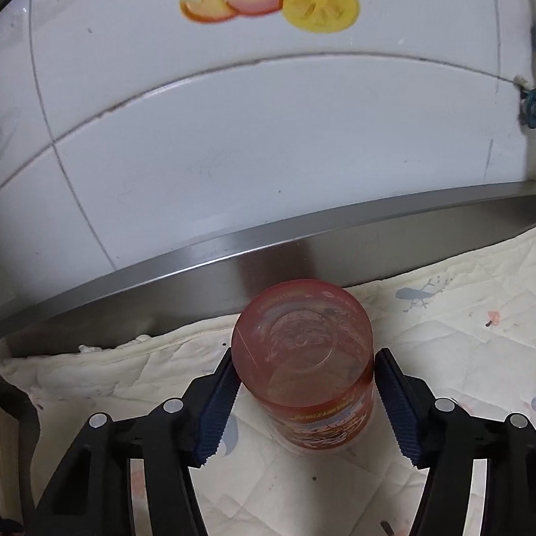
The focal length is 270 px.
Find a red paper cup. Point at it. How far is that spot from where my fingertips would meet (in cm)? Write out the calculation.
Where the fingertips would meet: pixel (308, 359), depth ≈ 12.9 cm
Red paper cup: pixel (307, 364), depth ≈ 9.4 cm
Forward = object depth - fingertip depth = 9.4 - 12.9 = -3.5 cm
Right of the fingertips ≈ -0.1 cm
Down from the fingertips ≈ -0.8 cm
Straight-line distance = √(forward² + right² + down²) = √((-3.5)² + (-0.1)² + (-0.8)²) = 3.6 cm
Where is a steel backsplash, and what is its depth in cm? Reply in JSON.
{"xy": [351, 245], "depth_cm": 18.2}
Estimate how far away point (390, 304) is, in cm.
22.0
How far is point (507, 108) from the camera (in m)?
0.151
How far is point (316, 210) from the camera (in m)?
0.184
